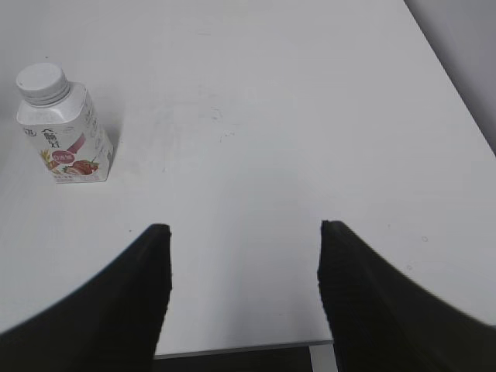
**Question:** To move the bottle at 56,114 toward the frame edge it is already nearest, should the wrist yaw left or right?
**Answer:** right

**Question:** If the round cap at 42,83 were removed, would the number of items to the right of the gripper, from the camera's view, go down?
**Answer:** no

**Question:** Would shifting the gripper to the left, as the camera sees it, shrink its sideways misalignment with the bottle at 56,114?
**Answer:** yes

